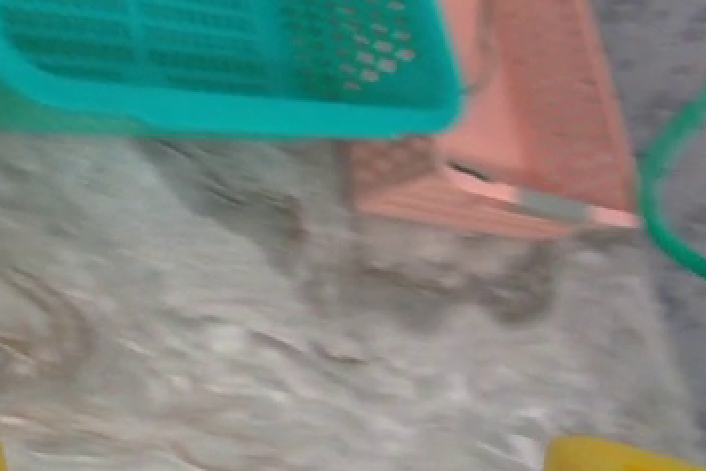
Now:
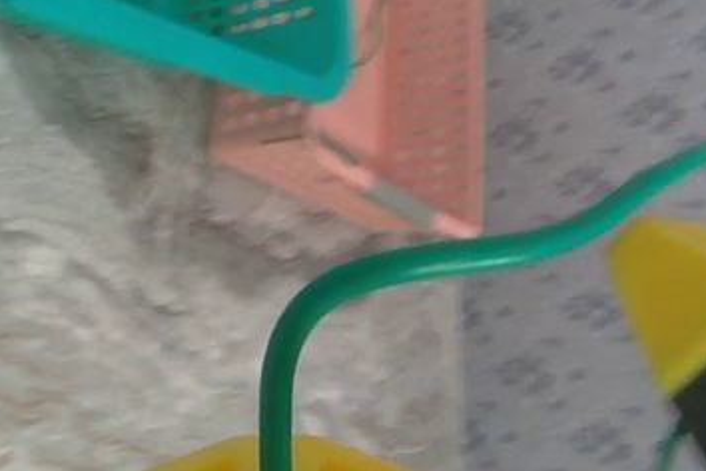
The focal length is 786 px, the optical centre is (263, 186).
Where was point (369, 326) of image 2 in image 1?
[560, 335]
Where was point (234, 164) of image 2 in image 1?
[379, 211]
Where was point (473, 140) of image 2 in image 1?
[614, 127]
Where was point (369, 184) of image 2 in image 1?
[516, 197]
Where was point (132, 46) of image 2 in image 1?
[254, 130]
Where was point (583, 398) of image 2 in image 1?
out of view
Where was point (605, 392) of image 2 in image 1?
out of view
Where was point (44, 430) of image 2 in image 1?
out of view
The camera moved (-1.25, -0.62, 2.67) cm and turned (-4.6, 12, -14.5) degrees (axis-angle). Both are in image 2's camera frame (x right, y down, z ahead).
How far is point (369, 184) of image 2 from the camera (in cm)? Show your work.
In image 1: (516, 197)
Lens distortion: small
Corrected for the turn = (516, 197) rotated by (4.6, -12, 14.5) degrees = (342, 175)
Shift in x = 342 - 369 = -27 px
Pixels from centre = 342 - 263 = 79 px
Depth = (focal length * move right - pixels from centre * move ahead) / shift = (786 * (-1.25) - 79 * 2.67) / (-27) = (-982.5 - 210.93) / (-27) = -1193.43 / (-27) = 44.2 cm
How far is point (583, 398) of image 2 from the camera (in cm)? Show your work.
In image 1: out of view, so can't triangulate
Depth ≈ 69.3 cm
